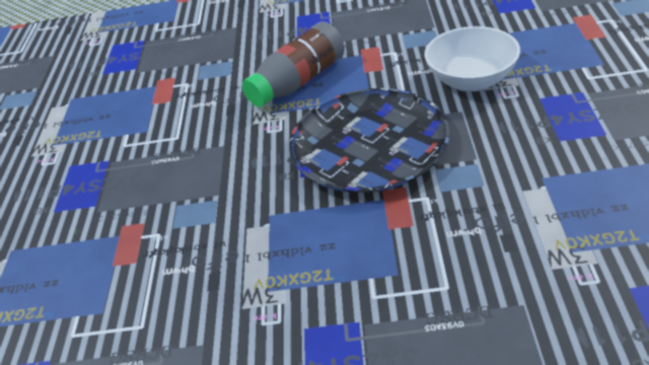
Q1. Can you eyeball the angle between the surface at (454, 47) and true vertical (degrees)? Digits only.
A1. 35

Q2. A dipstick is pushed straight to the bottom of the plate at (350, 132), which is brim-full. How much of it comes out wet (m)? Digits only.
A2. 0.01

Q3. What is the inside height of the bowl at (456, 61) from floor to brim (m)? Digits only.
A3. 0.02

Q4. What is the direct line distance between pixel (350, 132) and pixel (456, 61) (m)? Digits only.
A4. 0.14

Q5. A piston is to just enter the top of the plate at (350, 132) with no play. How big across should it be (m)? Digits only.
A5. 0.13

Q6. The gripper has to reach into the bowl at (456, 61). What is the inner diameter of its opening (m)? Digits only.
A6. 0.08

